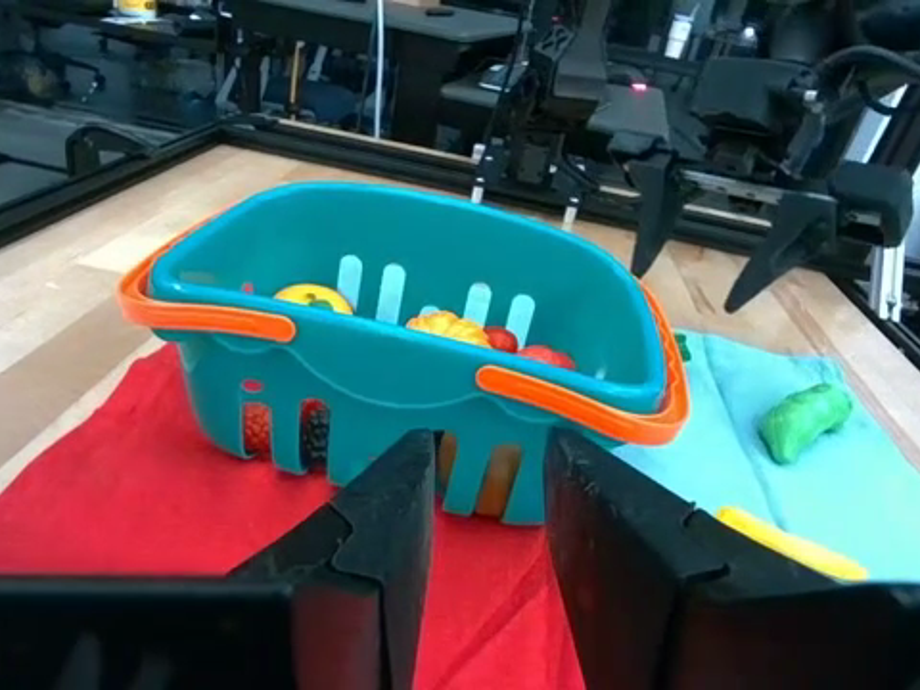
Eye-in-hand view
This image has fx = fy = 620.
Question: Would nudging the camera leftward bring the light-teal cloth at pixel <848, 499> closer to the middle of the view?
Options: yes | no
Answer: no

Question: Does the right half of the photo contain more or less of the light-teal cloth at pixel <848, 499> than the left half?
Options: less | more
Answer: more

